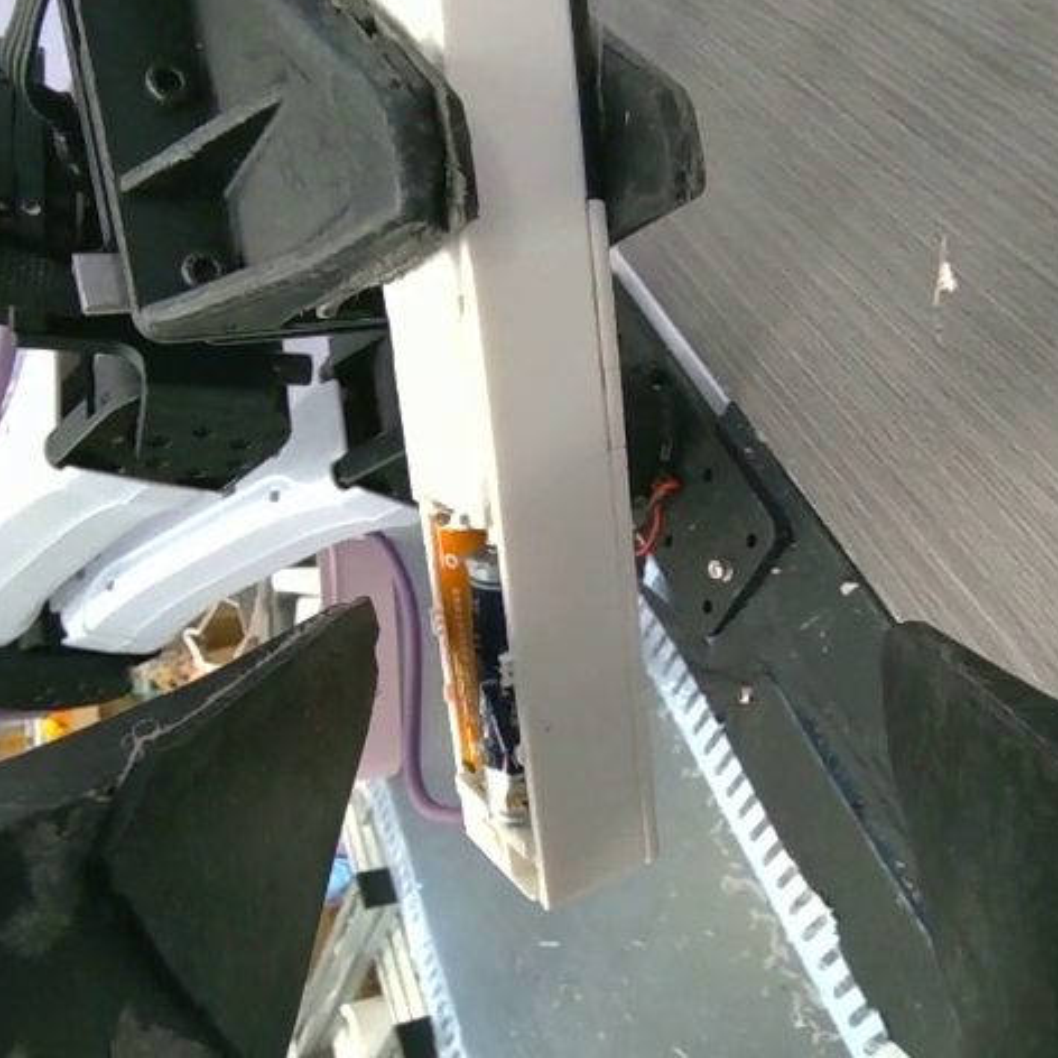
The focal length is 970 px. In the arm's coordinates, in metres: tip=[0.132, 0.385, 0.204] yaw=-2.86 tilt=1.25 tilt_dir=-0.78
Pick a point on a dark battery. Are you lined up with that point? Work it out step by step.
Dark battery: pixel (483, 565)
Where the gripper would land, going straight down: (624, 632)
Error right in the picture ≈ 0.006 m, after correcting for the viewing angle (in raw pixels, the point is left of the landing spot)
Error up in the picture ≈ 0.009 m
Picture right, in the arm's axes = (cos(yaw), sin(yaw)) = (cos(-2.86), sin(-2.86)) = (-0.961, -0.278)
Picture up, in the arm's axes = (-sin(yaw), cos(yaw)) = (0.278, -0.961)
Move = error right · picture right + error up · picture up = 0.006 · (-0.961, -0.278) + 0.009 · (0.278, -0.961) = (-0.003, -0.010) m
New position = tip + move = (0.132, 0.385) + (-0.003, -0.010) = (0.129, 0.375) m
Length of the move = √((-0.003)² + (-0.010)²) = 0.010 m
Lined up (within 0.02 m)? 0.010 < 0.02, so yes
